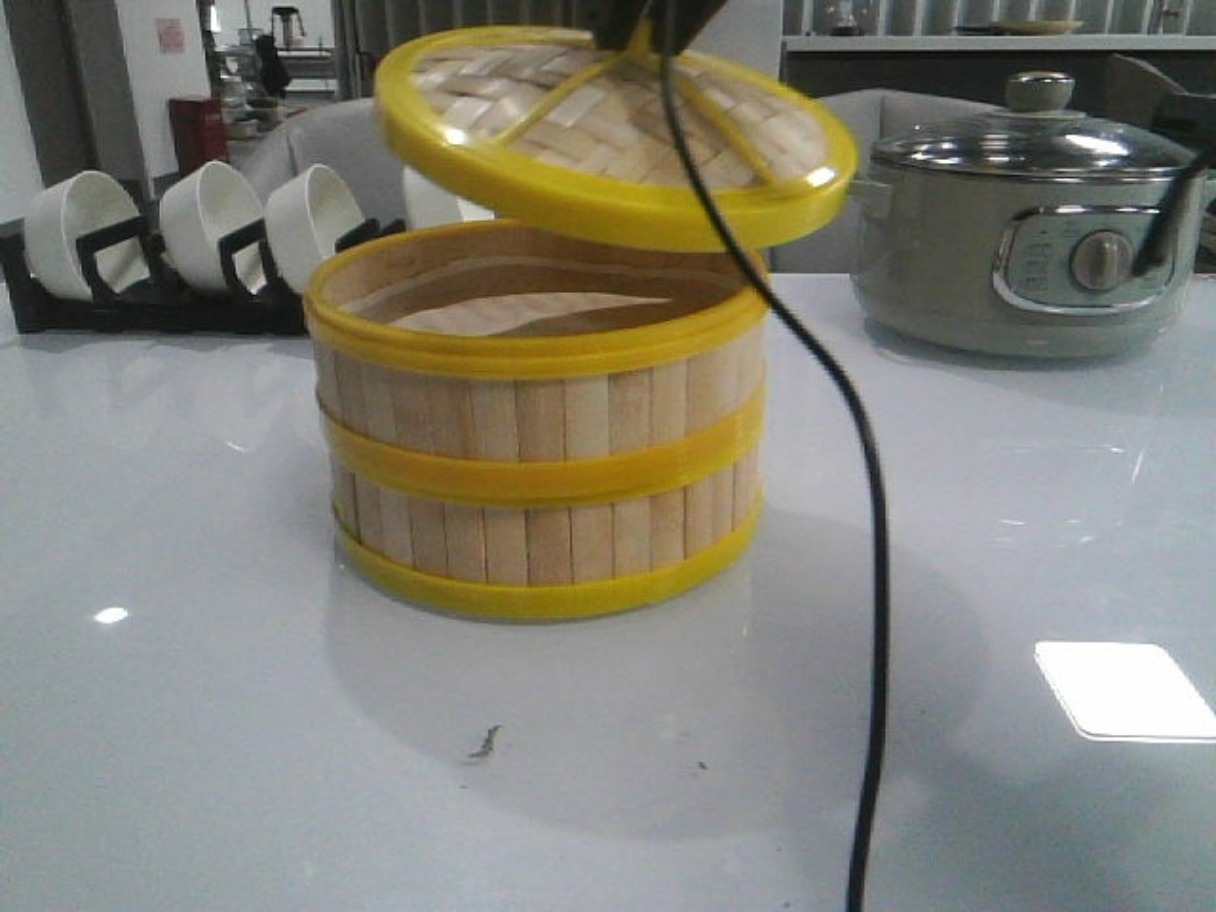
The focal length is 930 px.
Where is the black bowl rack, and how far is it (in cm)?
(126, 282), 84.9 cm
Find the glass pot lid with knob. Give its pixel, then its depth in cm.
(1038, 130), 70.1 cm
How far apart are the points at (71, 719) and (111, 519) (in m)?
0.169
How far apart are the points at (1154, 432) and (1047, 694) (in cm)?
30.5
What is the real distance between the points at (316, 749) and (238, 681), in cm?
5.7
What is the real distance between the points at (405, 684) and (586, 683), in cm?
7.1
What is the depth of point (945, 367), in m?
0.706
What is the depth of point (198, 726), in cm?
34.7
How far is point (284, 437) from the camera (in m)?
0.592
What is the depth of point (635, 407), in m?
0.369
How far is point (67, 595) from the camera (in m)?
0.425
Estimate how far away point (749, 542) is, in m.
0.464
